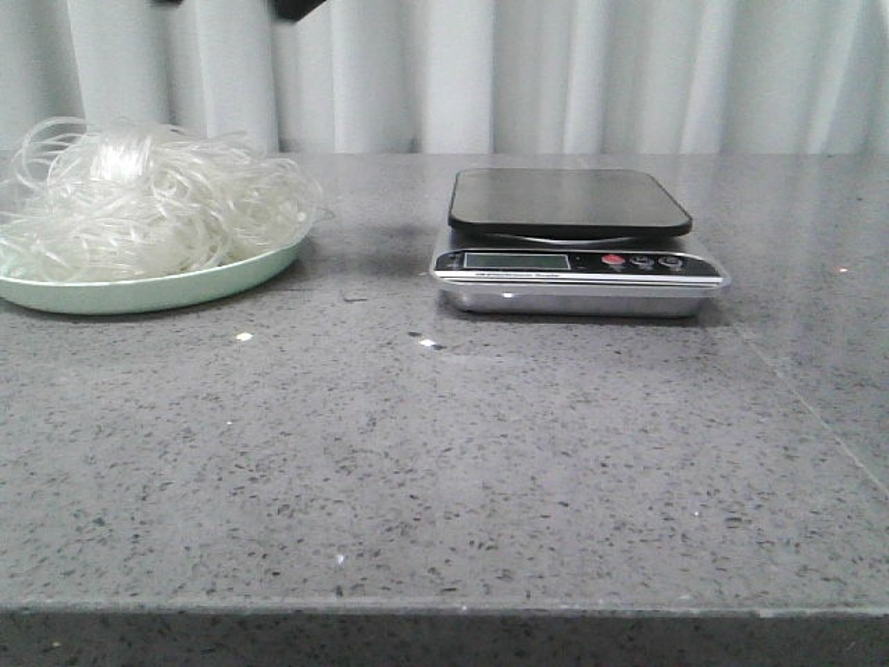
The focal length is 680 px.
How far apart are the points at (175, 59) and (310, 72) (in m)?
0.16
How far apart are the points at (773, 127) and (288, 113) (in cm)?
57.6
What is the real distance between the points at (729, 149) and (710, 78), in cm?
12.5
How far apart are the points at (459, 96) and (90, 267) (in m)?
0.51
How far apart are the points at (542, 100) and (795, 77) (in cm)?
28.9
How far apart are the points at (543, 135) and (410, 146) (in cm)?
16.1
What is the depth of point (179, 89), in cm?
80.4
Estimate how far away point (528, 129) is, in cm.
82.8
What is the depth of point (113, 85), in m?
0.74
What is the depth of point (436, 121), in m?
0.77
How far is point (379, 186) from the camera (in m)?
0.79
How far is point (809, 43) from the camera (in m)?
0.77
